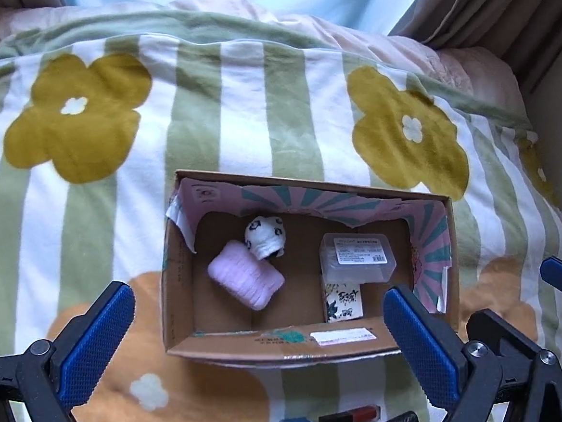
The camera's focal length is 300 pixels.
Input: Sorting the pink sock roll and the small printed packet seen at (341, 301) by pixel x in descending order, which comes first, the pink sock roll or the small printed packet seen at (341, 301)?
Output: The small printed packet
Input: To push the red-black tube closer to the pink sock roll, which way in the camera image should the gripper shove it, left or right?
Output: Left
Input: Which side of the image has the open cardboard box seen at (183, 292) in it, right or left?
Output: Left
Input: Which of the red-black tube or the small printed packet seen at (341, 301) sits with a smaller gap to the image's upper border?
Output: The small printed packet
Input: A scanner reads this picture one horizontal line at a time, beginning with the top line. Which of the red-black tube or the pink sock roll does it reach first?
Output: The pink sock roll
